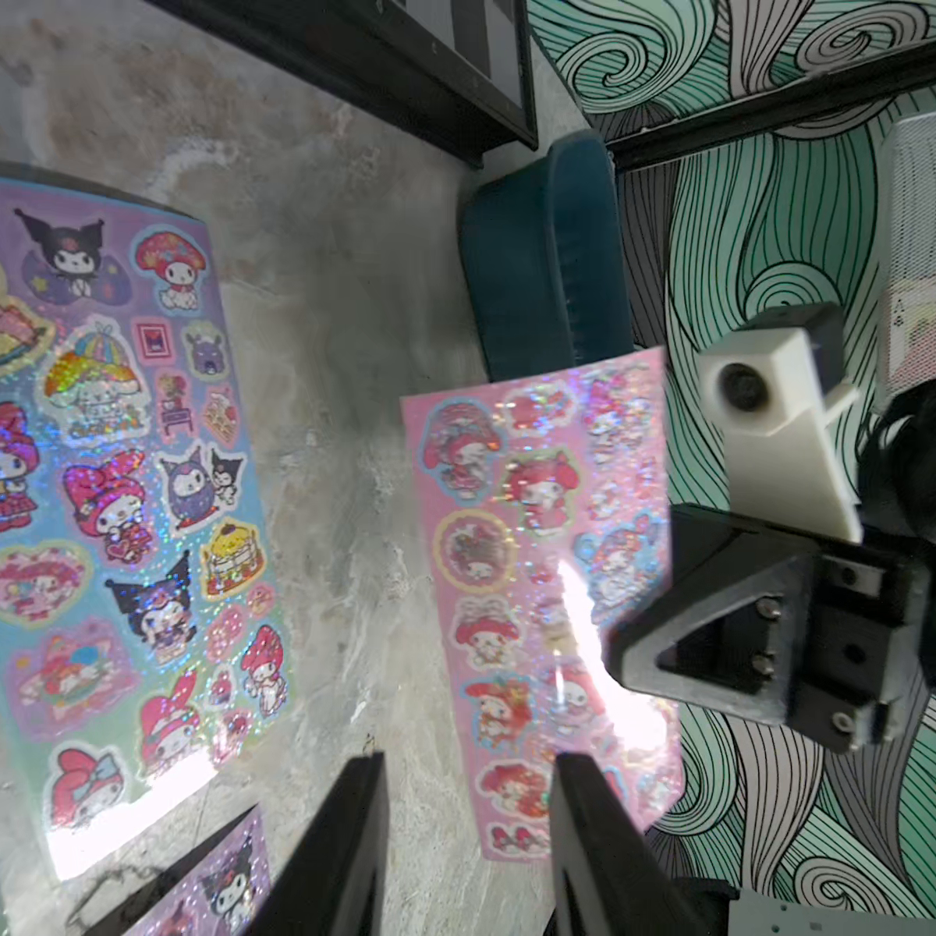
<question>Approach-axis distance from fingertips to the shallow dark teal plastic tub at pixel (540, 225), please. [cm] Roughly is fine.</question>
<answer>around 26 centimeters</answer>
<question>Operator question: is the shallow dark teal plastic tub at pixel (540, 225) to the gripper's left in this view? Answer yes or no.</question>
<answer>no</answer>
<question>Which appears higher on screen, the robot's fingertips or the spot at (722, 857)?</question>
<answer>the robot's fingertips</answer>
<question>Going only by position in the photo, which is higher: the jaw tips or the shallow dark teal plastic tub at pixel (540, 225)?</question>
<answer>the shallow dark teal plastic tub at pixel (540, 225)</answer>
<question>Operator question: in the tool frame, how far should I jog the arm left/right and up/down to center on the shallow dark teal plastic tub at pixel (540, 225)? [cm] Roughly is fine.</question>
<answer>right by 4 centimeters; up by 7 centimeters</answer>
